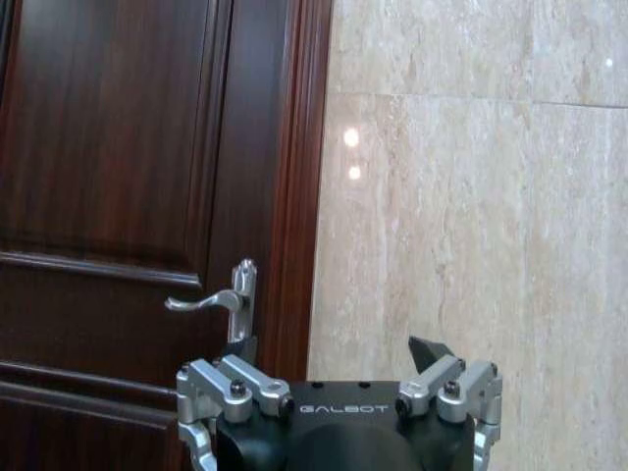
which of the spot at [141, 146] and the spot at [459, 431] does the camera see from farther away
the spot at [141, 146]
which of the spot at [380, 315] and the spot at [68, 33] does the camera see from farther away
the spot at [68, 33]
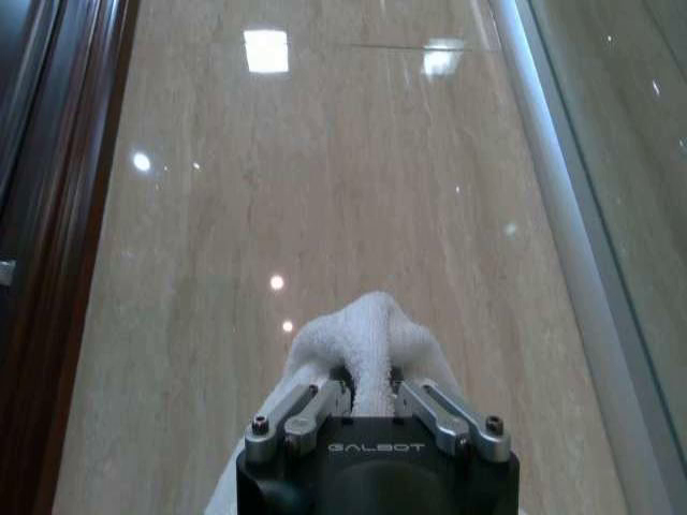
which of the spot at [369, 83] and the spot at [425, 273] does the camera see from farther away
the spot at [369, 83]
